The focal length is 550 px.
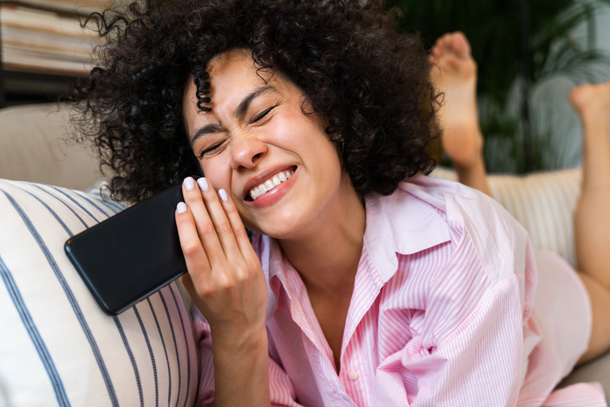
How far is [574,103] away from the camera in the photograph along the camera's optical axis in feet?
5.23

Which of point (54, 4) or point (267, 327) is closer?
point (267, 327)

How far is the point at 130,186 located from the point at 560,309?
0.93m

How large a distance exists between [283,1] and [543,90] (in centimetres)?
249

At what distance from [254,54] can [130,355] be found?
0.46m

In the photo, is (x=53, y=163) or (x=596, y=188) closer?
(x=53, y=163)

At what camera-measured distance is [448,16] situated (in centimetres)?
273

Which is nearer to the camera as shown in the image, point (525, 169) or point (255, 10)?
point (255, 10)

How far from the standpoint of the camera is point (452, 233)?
2.67 ft

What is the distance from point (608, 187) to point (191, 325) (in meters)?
1.14

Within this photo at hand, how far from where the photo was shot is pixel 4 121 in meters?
1.07

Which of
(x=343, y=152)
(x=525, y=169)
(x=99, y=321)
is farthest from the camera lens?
(x=525, y=169)

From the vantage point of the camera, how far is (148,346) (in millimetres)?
647

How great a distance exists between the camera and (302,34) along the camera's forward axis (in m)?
0.87

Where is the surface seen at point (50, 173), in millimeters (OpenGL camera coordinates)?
(-489, 57, -1074)

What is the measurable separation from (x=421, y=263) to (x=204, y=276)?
35 cm

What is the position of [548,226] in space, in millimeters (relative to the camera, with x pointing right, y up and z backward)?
(668, -63, -1503)

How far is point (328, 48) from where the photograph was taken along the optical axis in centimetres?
89

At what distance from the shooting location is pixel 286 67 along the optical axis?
0.85 m

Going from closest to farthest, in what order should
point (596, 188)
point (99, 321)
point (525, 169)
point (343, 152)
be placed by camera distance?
point (99, 321) < point (343, 152) < point (596, 188) < point (525, 169)

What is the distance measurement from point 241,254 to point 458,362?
1.07 feet

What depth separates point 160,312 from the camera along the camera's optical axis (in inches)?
28.5

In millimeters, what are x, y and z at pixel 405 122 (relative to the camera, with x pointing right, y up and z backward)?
(179, 145, -985)
